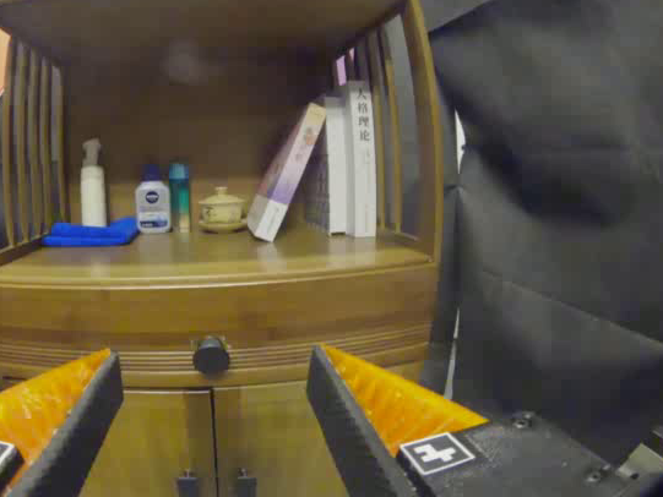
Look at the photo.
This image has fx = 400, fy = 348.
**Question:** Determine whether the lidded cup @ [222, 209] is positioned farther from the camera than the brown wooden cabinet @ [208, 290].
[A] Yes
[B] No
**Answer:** A

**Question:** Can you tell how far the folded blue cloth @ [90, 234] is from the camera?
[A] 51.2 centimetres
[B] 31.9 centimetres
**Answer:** A

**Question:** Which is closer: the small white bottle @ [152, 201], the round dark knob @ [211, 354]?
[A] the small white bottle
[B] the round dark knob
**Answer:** B

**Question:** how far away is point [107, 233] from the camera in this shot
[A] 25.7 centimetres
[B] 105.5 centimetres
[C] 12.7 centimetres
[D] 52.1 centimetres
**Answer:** D

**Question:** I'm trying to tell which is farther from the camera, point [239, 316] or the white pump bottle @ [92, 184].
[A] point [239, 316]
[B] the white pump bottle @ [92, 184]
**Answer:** B

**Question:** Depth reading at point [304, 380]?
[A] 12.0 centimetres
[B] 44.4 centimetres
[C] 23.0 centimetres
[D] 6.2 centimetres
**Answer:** B

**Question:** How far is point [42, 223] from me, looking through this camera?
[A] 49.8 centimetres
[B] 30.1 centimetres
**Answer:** A

